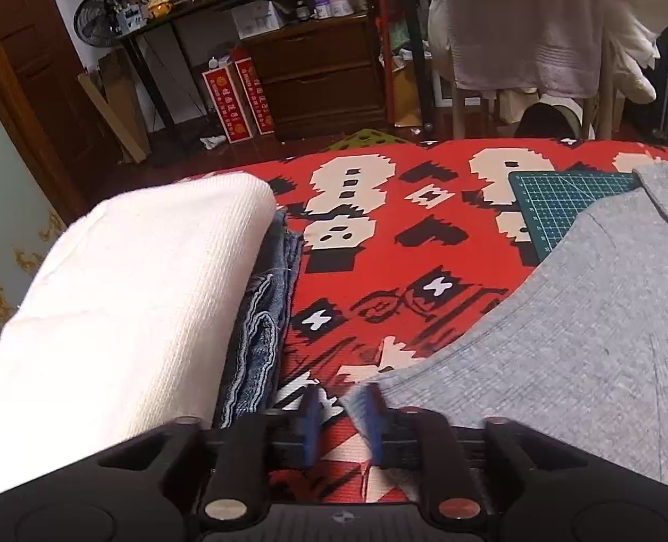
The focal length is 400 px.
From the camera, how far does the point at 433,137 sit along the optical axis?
1.358m

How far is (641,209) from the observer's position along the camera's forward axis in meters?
0.208

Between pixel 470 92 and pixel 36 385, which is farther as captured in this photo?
pixel 470 92

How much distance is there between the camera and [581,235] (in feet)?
0.666

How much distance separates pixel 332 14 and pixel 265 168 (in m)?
1.241

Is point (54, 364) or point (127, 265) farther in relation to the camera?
point (127, 265)

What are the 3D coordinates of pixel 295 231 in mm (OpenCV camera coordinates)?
(-27, -28, 279)

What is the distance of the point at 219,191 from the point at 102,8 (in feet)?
6.744

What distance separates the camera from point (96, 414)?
11.3cm

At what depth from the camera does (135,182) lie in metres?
1.834

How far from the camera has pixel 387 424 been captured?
10.3 centimetres

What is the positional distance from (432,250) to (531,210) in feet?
0.253

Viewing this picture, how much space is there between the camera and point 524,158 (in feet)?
0.956

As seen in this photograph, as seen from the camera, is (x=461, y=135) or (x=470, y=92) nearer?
(x=470, y=92)

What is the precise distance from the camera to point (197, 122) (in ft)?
6.698

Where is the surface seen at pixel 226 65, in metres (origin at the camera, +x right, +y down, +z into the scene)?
(-0.474, -0.914, 1.530)

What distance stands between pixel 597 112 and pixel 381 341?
0.792 meters

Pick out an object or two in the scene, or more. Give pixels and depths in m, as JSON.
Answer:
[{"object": "grey shirt", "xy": [636, 356], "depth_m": 0.143}, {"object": "green cutting mat", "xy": [546, 202], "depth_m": 0.241}, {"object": "red patterned blanket", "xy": [397, 261], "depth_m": 0.235}, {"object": "folded white cloth", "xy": [122, 335], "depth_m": 0.137}]
